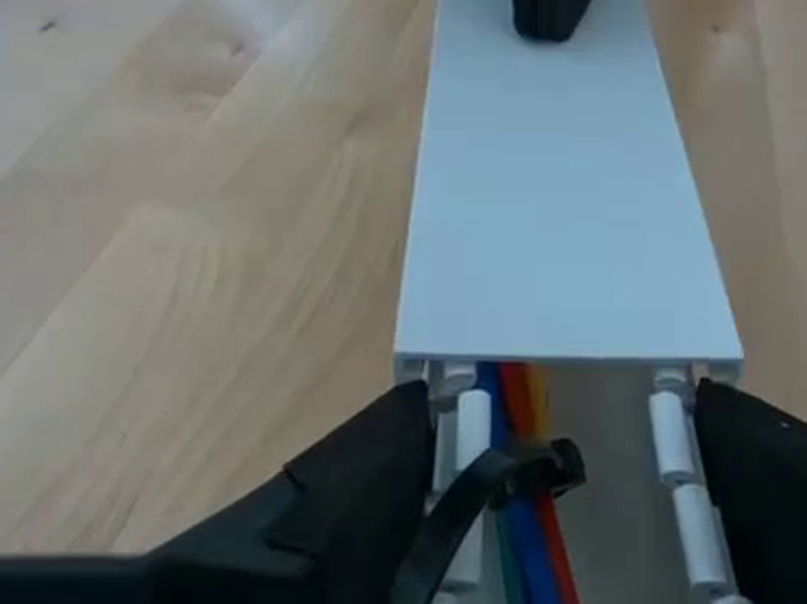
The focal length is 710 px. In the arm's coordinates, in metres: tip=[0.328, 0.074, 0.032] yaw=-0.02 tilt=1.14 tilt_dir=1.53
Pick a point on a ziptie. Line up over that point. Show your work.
Ziptie: pixel (501, 489)
Where the gripper would land: (569, 411)
Gap right in the picture ≈ -0.011 m
Gap up in the picture ≈ -0.013 m
Picture right, in the arm's axes = (cos(yaw), sin(yaw)) = (cos(-0.02), sin(-0.02)) = (1.000, -0.020)
Picture up, in the arm's axes = (-sin(yaw), cos(yaw)) = (0.020, 1.000)
Move = gap right × picture right + gap up × picture up = -0.011 × (1.000, -0.020) + (-0.013) × (0.020, 1.000) = (-0.011, -0.013) m
Goal = tip + move = (0.328, 0.074) + (-0.011, -0.013) = (0.317, 0.061) m
Distance to move = √((-0.011)² + (-0.013)²) = 0.017 m
Lined up before the move (within 0.02 m)? 0.017 < 0.02, so yes
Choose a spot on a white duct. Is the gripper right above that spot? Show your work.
White duct: pixel (566, 174)
Where the gripper would land: (569, 411)
Gap right in the picture ≈ 0.000 m
Gap up in the picture ≈ 0.042 m
Picture right, in the arm's axes = (cos(yaw), sin(yaw)) = (cos(-0.02), sin(-0.02)) = (1.000, -0.020)
Picture up, in the arm's axes = (-sin(yaw), cos(yaw)) = (0.020, 1.000)
Move = gap right × picture right + gap up × picture up = 0.000 × (1.000, -0.020) + 0.042 × (0.020, 1.000) = (0.001, 0.042) m
Goal = tip + move = (0.328, 0.074) + (0.001, 0.042) = (0.329, 0.116) m
Distance to move = √(0.001² + 0.042²) = 0.042 m
Lined up (within 0.02 m)? 0.042 ≥ 0.02, so no
